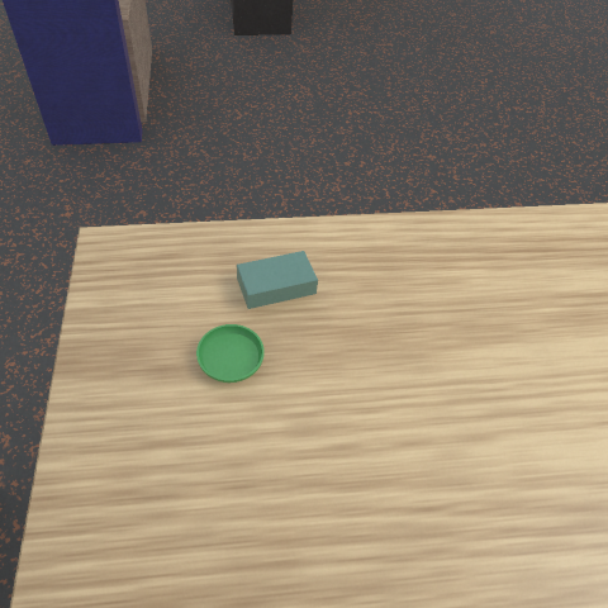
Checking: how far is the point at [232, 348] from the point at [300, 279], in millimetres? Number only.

94

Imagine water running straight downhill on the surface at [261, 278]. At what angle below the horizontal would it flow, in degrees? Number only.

0

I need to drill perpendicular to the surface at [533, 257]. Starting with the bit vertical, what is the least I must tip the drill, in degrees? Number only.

0

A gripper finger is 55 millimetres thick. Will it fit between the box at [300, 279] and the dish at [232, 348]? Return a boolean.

False

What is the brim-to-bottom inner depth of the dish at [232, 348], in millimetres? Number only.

8

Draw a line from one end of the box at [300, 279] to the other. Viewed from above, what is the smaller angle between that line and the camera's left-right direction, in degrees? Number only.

19

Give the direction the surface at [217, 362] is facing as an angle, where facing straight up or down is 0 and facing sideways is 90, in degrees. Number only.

0

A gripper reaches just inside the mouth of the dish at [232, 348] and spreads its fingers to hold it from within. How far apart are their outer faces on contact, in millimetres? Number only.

56

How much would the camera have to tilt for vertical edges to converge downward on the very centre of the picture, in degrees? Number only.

39

